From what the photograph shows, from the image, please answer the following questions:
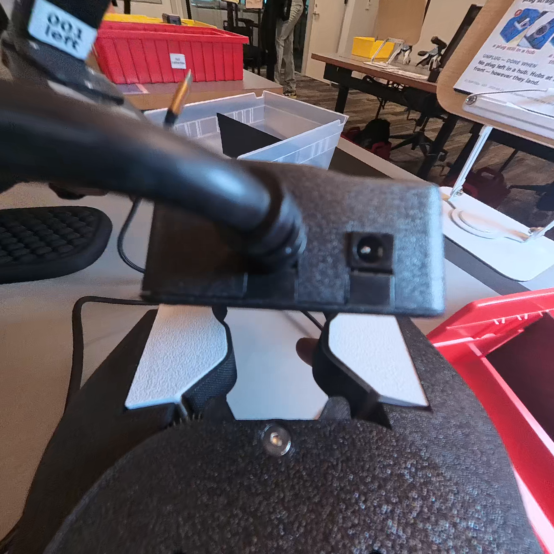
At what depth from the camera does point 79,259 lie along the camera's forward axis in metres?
0.274

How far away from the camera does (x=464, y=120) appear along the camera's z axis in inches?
130.59

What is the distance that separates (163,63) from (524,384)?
969 millimetres

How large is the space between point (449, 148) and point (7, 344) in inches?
147.53

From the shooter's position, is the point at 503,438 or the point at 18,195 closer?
the point at 503,438

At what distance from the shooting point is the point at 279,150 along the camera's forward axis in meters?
0.332

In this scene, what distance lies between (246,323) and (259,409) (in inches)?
3.30

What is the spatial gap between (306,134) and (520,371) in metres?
0.380

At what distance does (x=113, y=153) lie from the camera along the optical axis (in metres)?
0.032

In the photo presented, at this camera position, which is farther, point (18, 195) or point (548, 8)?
point (18, 195)

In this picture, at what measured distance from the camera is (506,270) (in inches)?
13.09

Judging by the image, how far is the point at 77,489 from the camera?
4.6cm

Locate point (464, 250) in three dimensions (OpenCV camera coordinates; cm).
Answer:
(29.1, -4.1, 36.1)

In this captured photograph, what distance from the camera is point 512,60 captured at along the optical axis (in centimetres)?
29.0

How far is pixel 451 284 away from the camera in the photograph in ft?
1.017

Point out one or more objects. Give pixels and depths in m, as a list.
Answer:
- textured black multi-port USB hub (329,239): 0.046 m

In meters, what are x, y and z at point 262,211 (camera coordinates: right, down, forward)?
(-0.002, -0.011, 0.038)

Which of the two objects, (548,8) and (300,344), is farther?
(548,8)
